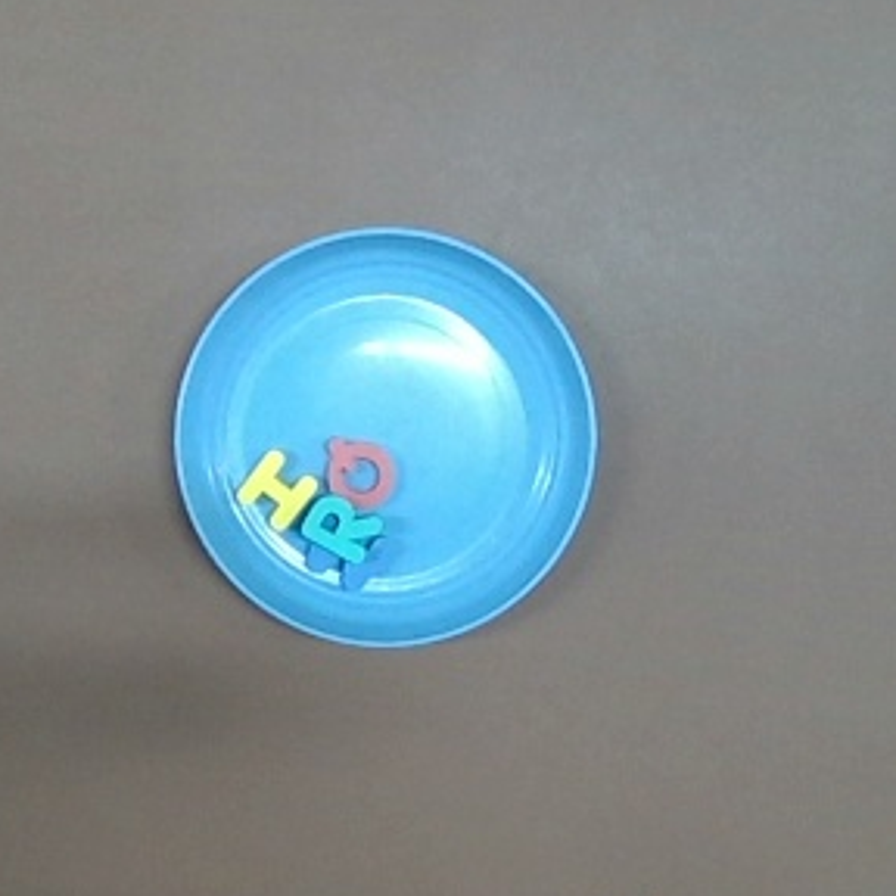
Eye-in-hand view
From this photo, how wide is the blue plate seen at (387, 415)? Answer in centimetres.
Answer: 19.7 centimetres.
